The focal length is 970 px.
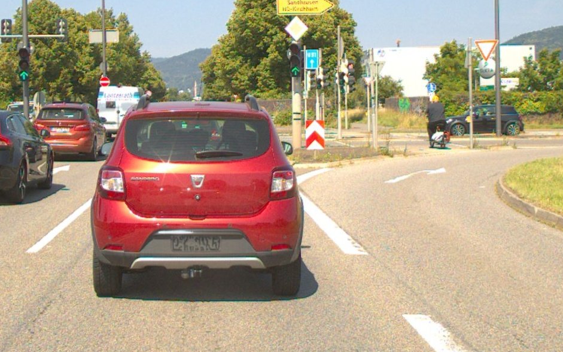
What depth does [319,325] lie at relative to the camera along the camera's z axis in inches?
275

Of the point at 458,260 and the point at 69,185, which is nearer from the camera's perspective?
the point at 458,260

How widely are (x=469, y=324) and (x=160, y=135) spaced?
8.73ft

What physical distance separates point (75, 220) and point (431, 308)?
6673mm

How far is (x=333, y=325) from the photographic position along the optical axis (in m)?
6.97

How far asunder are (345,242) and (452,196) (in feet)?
20.8

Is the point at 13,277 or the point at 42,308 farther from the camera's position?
the point at 13,277

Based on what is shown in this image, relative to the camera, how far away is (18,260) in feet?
31.5

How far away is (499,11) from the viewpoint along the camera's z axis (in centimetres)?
4324

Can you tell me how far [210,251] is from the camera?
24.4 ft

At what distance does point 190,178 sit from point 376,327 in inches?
67.5

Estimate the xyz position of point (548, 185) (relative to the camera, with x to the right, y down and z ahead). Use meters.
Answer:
(4.47, 0.14, 16.59)

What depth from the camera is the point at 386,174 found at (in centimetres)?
2222

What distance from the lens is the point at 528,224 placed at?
1320cm

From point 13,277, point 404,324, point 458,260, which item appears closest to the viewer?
point 404,324

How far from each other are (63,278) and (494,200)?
31.2ft

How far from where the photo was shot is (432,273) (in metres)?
9.23

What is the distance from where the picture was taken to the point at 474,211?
14.9m

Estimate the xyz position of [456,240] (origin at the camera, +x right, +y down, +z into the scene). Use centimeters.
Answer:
(202, 71, 1140)

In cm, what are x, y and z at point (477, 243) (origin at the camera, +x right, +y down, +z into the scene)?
(223, 73, 1127)

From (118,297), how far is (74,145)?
1869cm

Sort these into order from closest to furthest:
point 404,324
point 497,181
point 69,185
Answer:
point 404,324 → point 69,185 → point 497,181

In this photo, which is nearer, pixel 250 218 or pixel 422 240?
pixel 250 218
